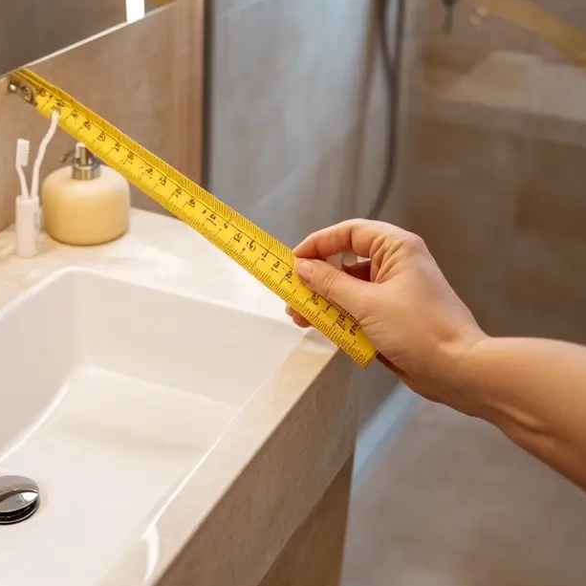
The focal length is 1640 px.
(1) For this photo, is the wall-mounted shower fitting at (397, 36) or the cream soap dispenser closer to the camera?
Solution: cream soap dispenser
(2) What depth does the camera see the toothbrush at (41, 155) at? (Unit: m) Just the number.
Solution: 1.93
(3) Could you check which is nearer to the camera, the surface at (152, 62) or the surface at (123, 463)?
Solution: surface at (123, 463)
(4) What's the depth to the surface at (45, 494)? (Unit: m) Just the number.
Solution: 1.76
